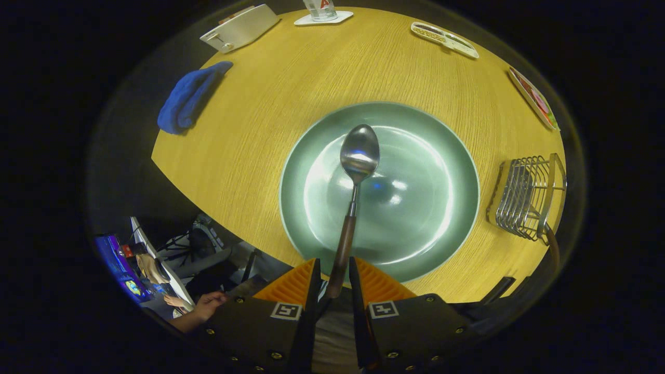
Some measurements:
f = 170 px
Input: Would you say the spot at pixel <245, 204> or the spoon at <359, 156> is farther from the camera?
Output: spot at pixel <245, 204>
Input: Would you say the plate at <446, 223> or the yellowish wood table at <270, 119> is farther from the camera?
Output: yellowish wood table
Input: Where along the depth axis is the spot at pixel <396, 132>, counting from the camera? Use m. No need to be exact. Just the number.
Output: 0.16
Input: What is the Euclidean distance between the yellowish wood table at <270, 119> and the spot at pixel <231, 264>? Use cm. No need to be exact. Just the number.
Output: 121
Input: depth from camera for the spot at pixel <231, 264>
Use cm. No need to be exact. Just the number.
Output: 95
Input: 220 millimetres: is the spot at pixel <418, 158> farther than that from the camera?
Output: no
